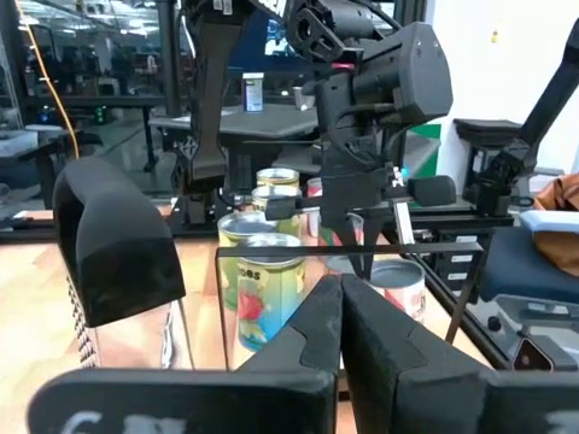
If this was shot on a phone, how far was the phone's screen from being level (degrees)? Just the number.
68
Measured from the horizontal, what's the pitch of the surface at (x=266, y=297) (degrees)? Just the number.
90
